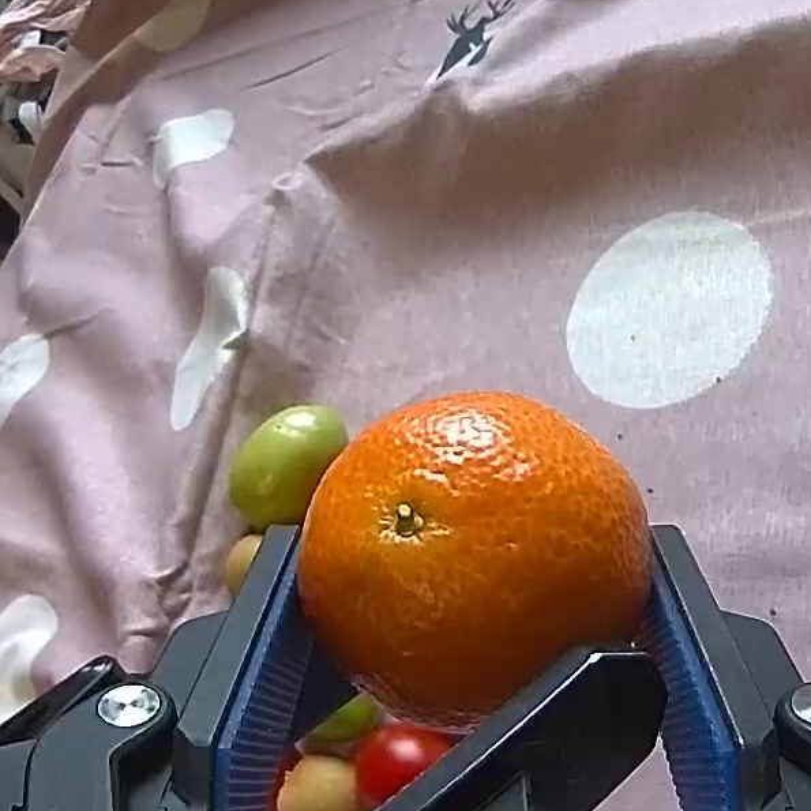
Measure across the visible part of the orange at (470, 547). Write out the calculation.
Real size ≈ 4.5 cm
Edge pixels: (315, 632), (622, 466)
Apparent size = √((622 − 315)² + (632 − 466)²) = 349 px
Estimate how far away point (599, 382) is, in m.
0.259
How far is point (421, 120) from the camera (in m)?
0.326
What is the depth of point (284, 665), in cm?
9.5
